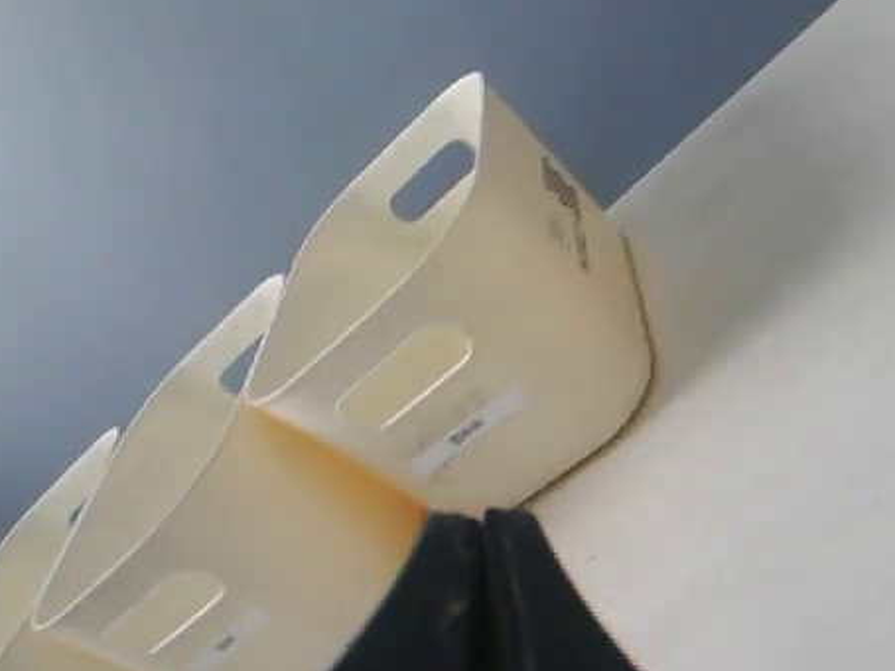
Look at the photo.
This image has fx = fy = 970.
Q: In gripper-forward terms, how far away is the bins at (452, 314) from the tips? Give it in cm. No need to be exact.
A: 31
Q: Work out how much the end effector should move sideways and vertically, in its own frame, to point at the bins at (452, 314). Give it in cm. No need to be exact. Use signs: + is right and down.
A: -1, 8
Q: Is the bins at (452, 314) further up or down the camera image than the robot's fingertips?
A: up
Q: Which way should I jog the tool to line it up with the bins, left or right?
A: left
